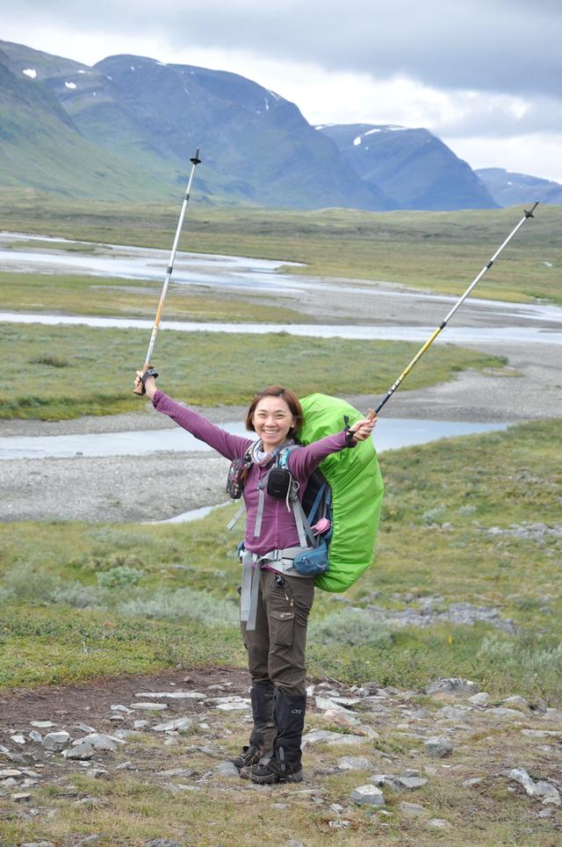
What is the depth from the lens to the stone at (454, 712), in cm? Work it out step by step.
Opposite edges: (436, 713), (468, 714)
Physical size across the line of sight ≈ 31.6 cm
Apparent size = √((468 - 436)² + (714 - 713)²) = 32 px
Focal length ≈ 1050 px
Distance from the camera = focal length × physical size / apparent size = 1050 × 31.6 / 32 = 1036.9 cm
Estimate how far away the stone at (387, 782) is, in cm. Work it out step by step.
Opposite edges: (370, 780), (402, 785)
Physical size across the line of sight ≈ 23.7 cm
Apparent size = √((402 - 370)² + (785 - 780)²) = 32 px
Distance from the camera = focal length × physical size / apparent size = 1050 × 23.7 / 32 = 777.7 cm
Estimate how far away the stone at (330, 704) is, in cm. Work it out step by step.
Opposite edges: (315, 704), (348, 709)
Physical size across the line of sight ≈ 33.2 cm
Apparent size = √((348 - 315)² + (709 - 704)²) = 33 px
Distance from the camera = focal length × physical size / apparent size = 1050 × 33.2 / 33 = 1056.4 cm
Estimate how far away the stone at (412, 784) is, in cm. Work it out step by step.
Opposite edges: (397, 782), (426, 782)
Physical size across the line of sight ≈ 21.3 cm
Apparent size = 426 - 397 = 29 px
Distance from the camera = focal length × physical size / apparent size = 1050 × 21.3 / 29 = 771.2 cm
